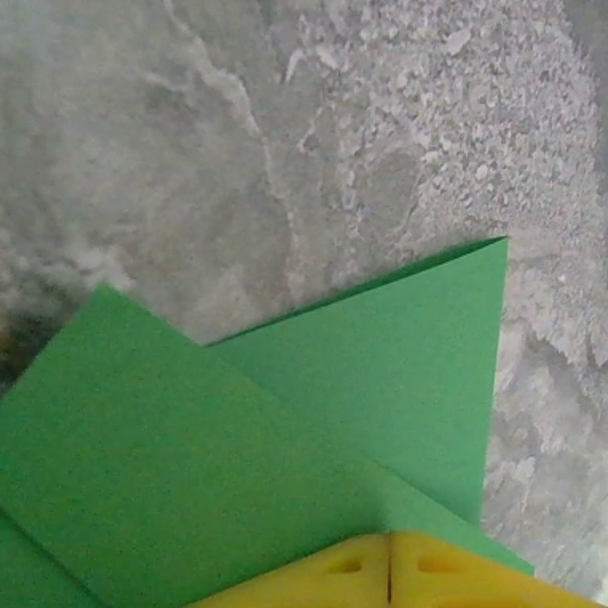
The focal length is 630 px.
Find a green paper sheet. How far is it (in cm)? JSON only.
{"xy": [141, 458], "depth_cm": 5.9}
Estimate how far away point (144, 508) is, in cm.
6.0
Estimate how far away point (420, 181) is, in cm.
8.5
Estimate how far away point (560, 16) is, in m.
0.11
